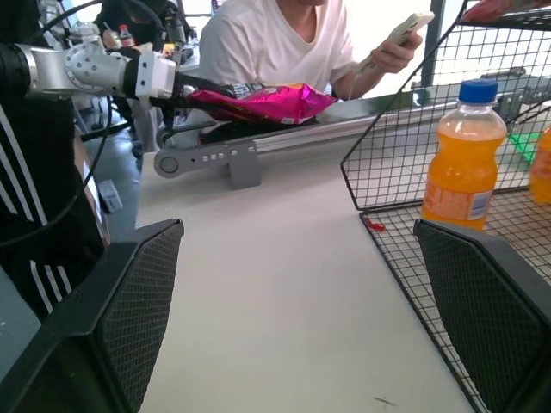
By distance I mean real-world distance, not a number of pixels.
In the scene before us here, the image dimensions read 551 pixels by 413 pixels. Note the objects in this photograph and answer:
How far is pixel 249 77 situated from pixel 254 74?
1.5 cm

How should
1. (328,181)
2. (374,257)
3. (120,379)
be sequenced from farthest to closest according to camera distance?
(328,181) > (374,257) > (120,379)

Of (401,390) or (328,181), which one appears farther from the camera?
(328,181)

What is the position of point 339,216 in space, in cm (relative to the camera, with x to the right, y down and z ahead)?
(8.0, 1.1, 40.9)

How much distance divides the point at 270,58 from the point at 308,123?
0.39 meters

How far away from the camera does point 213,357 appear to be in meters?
0.27

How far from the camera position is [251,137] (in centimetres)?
48.4

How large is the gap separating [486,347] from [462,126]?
28.1 cm

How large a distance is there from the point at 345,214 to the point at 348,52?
655 mm

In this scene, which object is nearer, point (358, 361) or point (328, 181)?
point (358, 361)

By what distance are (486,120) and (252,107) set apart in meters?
0.28

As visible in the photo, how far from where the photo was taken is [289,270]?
340 millimetres

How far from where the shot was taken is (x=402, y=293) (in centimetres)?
30.1

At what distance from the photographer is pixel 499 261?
6.8 cm

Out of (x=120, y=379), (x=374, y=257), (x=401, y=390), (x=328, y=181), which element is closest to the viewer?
(x=120, y=379)

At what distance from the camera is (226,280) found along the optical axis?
0.34 m

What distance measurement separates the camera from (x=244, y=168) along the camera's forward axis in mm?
486

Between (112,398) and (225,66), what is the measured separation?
823mm

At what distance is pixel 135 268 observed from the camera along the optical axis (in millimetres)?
67

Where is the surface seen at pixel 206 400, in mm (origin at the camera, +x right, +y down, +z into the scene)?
(-48, 137, 237)

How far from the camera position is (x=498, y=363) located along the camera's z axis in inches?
2.58

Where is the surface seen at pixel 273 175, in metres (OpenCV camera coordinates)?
(0.000, -0.050, 0.527)
